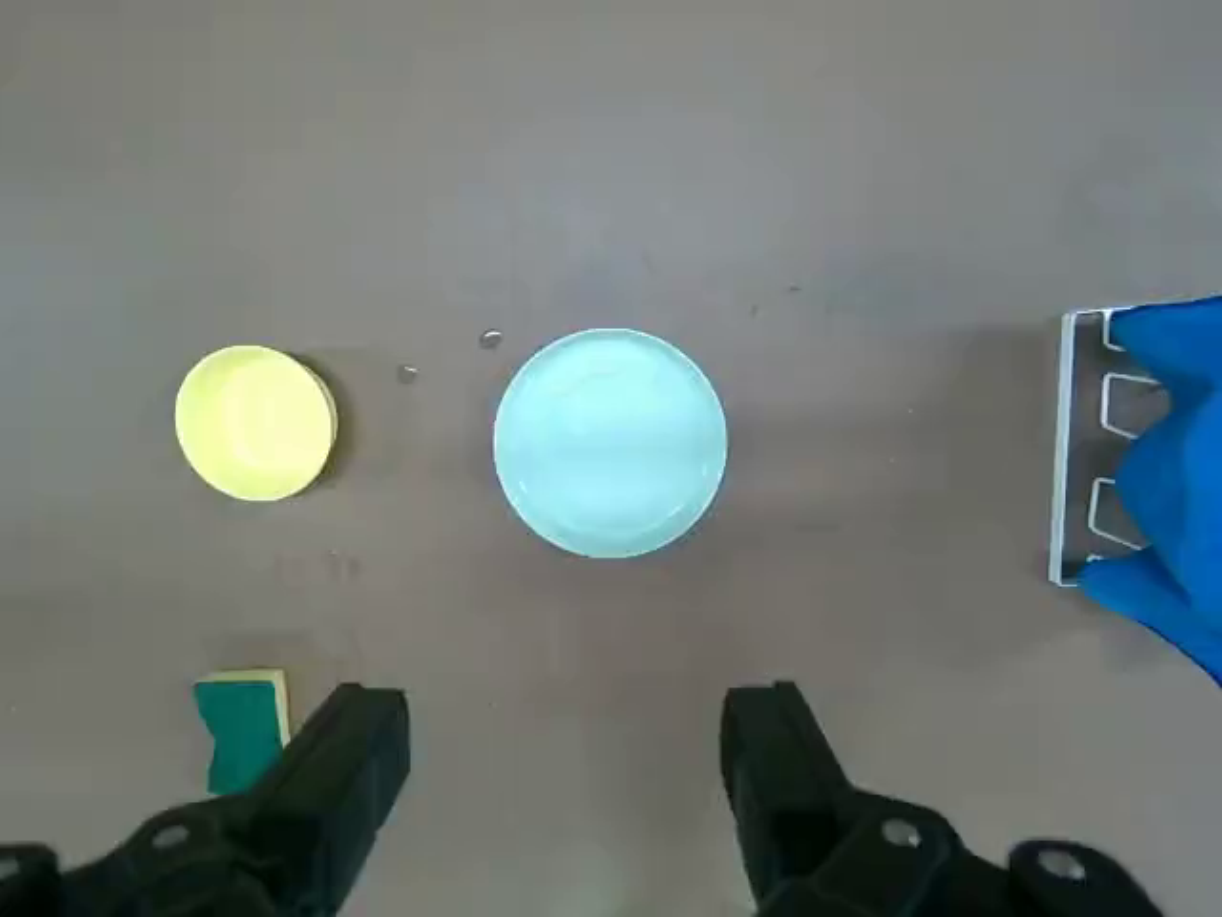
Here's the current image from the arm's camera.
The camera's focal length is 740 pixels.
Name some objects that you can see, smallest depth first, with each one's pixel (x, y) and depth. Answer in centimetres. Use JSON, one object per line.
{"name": "blue cloth", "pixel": [1169, 482], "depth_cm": 47.7}
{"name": "yellow bowl", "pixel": [254, 423], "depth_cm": 59.3}
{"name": "light blue plate", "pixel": [610, 442], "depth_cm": 60.1}
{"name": "green and yellow sponge", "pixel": [245, 713], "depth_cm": 62.2}

